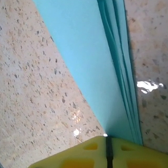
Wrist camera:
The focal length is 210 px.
Need the vertical delta between the gripper's pointing axis and the paper plane at pixel (70, 10) in tool coordinates. Report lengths in inches. Round it.
2 in up
Left of the end effector or right of it, where's the paper plane at pixel (70, 10)?
left
